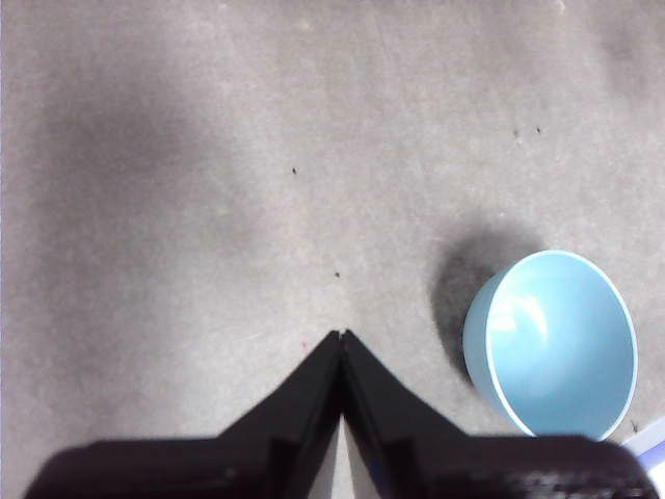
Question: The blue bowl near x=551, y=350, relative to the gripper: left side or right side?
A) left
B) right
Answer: B

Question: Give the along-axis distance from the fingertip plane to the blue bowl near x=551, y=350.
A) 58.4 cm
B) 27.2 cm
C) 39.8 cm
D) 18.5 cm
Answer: D

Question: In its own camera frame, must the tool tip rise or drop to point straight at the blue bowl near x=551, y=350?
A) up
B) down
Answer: B

